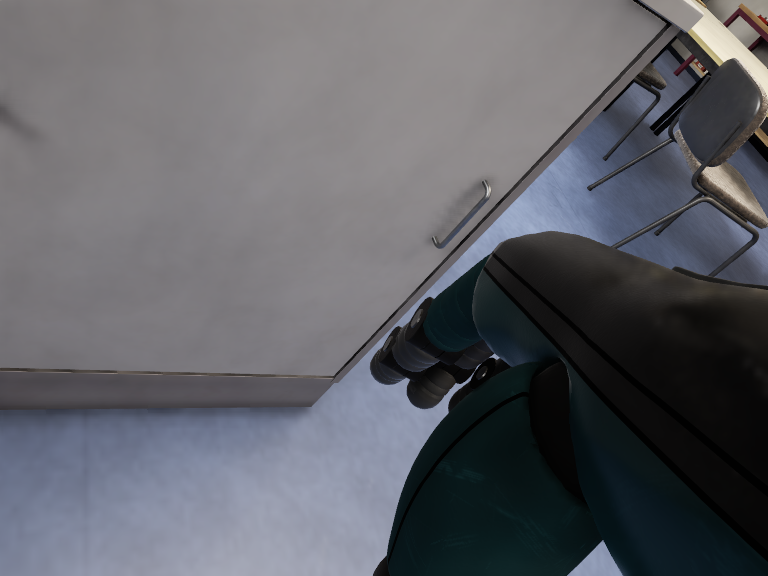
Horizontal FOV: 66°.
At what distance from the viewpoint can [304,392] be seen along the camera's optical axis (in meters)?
1.20

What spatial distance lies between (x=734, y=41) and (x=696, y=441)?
448.5 cm

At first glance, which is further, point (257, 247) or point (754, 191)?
point (754, 191)

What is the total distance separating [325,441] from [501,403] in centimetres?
119.0

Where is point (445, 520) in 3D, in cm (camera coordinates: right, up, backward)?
(0.9, -3.6, -9.1)

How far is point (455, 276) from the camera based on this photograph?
185.4 cm

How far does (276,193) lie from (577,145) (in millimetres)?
2879

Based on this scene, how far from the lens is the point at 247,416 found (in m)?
1.17

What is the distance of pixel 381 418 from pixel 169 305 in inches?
25.57

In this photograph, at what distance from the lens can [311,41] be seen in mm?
566

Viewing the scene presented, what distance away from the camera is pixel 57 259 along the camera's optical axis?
70.8 cm

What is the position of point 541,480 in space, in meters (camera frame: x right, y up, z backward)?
(0.022, -0.027, -0.083)

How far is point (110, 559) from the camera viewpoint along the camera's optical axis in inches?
35.44

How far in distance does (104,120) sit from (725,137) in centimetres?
227.2

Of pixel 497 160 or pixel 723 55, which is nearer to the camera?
pixel 497 160

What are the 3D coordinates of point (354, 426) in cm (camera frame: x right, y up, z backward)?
(-6.4, -30.2, -129.6)

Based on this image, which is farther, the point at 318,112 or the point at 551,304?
the point at 318,112

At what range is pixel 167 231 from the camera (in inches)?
28.36

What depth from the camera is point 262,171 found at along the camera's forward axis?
2.242 ft

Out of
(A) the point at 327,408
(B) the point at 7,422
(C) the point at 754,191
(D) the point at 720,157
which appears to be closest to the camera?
(B) the point at 7,422

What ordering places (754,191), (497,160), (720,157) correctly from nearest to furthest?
(497,160)
(720,157)
(754,191)

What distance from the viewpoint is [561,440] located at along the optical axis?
0.274ft

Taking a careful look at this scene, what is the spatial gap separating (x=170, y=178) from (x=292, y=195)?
14.4 cm
